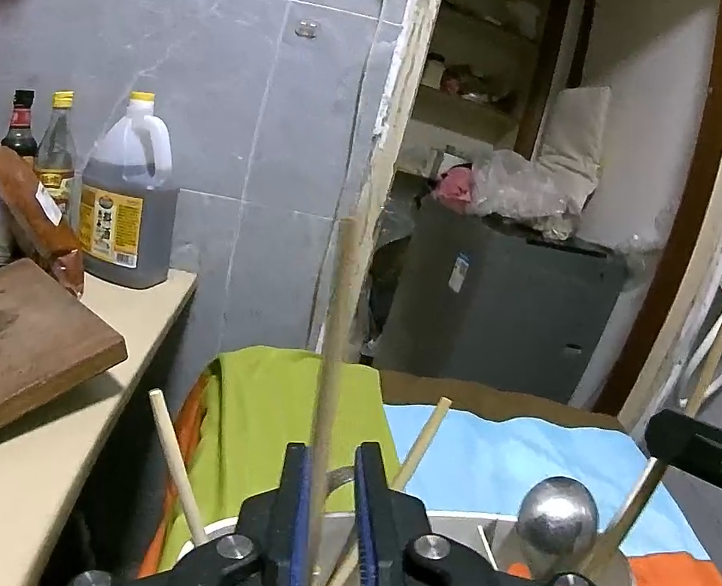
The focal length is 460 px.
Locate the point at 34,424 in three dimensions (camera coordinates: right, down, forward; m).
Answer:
(-0.251, 0.096, 0.280)

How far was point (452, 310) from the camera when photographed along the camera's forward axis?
1.195m

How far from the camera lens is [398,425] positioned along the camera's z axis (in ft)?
1.316

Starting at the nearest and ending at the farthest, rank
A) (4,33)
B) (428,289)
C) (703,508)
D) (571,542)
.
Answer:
1. (571,542)
2. (4,33)
3. (703,508)
4. (428,289)

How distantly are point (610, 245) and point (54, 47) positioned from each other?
146.8cm

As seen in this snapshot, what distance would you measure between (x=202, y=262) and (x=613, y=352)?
44.36 inches

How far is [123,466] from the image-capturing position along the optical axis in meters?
0.733

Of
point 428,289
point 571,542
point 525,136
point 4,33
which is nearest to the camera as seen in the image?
point 571,542

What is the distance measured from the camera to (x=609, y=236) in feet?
4.304

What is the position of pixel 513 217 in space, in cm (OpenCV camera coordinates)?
(41.2, -20.8, 119.8)

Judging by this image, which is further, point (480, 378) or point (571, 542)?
point (480, 378)

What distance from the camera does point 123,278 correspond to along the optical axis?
1.768 ft

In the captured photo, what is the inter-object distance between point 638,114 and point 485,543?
150.4 centimetres

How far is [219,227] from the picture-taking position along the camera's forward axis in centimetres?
63.4

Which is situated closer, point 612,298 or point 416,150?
point 612,298

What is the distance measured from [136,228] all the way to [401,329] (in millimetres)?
1098

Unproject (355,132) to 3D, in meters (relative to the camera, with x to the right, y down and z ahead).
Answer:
(-0.005, -0.224, 0.615)

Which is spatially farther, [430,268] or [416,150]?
[416,150]

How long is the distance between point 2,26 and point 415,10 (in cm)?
62.4

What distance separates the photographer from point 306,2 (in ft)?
1.756

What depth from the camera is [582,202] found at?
143.7 centimetres

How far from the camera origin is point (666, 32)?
1.061 metres

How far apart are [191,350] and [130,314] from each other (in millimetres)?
218
